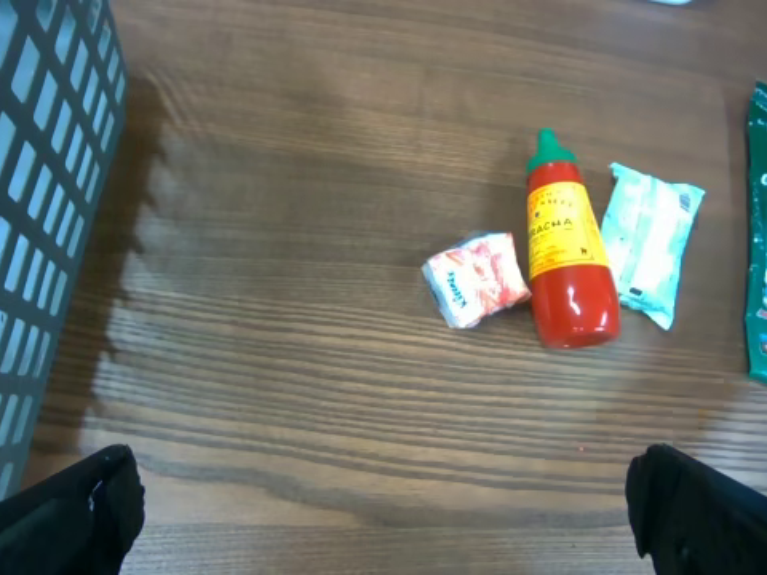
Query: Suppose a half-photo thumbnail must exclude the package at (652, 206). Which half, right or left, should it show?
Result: left
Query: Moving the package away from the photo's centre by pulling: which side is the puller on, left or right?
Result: right
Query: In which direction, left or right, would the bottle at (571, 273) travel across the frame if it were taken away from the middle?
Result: right
